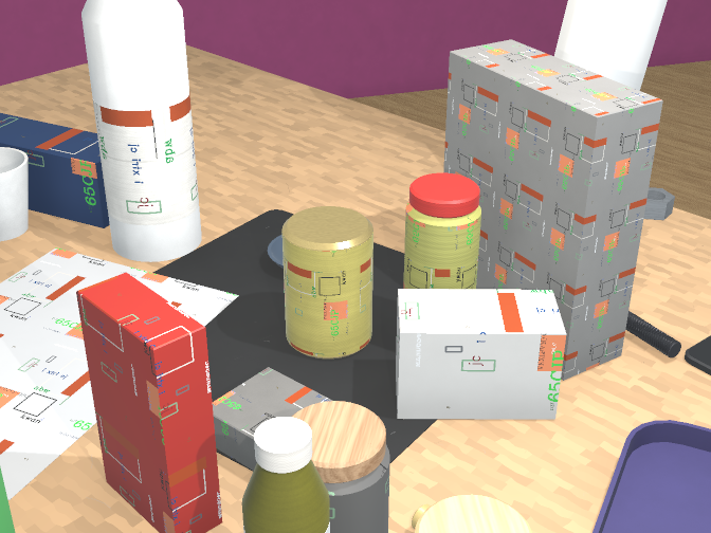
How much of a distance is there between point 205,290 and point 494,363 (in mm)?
314

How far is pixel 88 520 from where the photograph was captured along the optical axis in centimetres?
67.2

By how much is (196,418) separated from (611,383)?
1.182ft

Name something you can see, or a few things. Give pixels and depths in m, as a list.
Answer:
- bottle [285,482]: 0.516 m
- nut [658,204]: 1.051 m
- box [152,404]: 0.597 m
- jar [350,464]: 0.561 m

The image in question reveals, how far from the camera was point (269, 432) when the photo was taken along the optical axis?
521mm

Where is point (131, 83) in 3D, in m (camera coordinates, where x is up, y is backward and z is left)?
(0.162, -0.886, 0.197)

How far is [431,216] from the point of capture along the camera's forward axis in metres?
0.77

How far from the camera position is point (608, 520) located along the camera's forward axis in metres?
0.66

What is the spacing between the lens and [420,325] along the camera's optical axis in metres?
0.73

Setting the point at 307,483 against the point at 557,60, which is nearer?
the point at 307,483

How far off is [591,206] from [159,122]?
1.331 feet

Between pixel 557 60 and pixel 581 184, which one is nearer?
pixel 581 184

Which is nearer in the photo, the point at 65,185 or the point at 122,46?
the point at 122,46

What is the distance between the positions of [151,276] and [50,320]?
0.11 meters

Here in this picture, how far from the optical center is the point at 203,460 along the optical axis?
0.63 metres

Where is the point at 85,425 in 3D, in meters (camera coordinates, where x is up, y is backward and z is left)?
(-0.120, -0.758, 0.203)

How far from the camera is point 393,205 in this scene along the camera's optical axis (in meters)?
1.09

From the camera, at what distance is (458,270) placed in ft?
2.58
